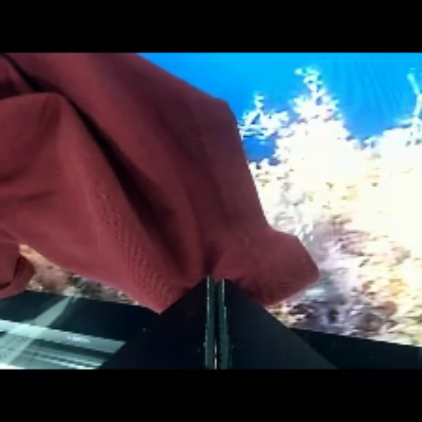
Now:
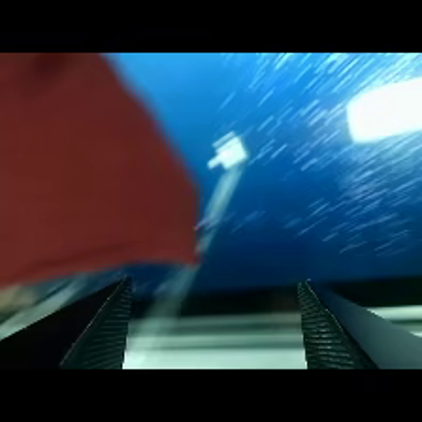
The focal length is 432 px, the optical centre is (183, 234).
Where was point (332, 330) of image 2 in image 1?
on the gripper
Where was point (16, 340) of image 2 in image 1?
on the gripper
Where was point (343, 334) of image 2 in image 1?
on the gripper
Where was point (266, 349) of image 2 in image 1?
out of view
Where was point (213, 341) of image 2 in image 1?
out of view
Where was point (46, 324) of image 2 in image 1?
on the gripper
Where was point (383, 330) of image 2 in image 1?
on the gripper
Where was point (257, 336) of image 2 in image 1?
out of view
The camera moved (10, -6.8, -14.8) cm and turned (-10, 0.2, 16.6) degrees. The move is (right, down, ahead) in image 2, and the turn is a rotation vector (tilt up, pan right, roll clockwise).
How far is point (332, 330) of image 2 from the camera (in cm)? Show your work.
Same point in image 1: it moves with the camera, so can't triangulate
Depth by eye ≈ 14.9 cm
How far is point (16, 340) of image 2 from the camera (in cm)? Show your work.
Same point in image 1: it moves with the camera, so can't triangulate
Depth by eye ≈ 11.6 cm
